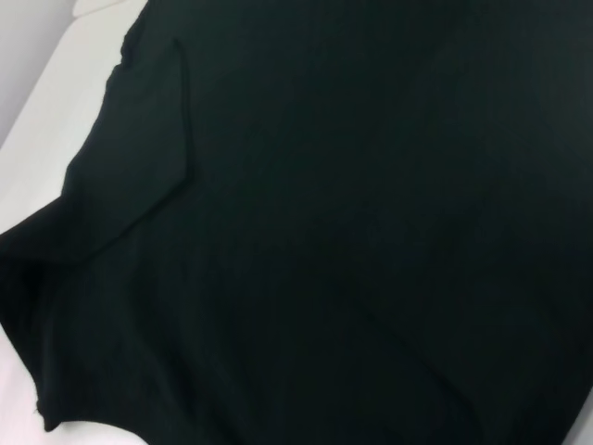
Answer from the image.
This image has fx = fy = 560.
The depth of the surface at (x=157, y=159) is 0.442m.
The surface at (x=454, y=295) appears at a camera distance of 0.240m.
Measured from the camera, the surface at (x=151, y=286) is 0.376m away.
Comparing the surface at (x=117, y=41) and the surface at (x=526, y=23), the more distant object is the surface at (x=117, y=41).
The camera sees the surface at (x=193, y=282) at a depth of 0.351m.
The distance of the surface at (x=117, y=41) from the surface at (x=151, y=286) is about 0.348m.
